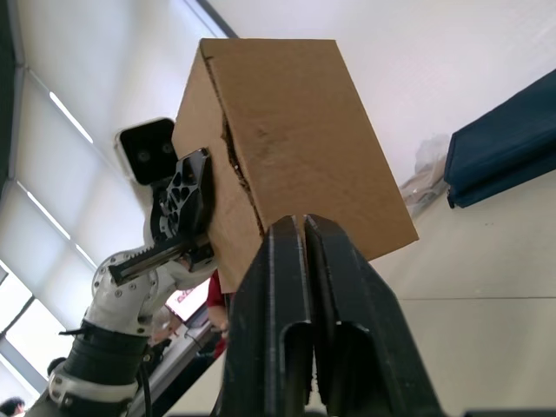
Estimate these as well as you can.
- Is the surface at (229, 216) nearer the camera than the surface at (143, 300), or is it the reverse?
= surface at (229, 216)
- which is deeper the surface at (227, 70) or the surface at (95, 297)
= surface at (95, 297)
- The surface at (47, 398) vs the surface at (206, 111): is the first one farther from the camera?
= Yep.
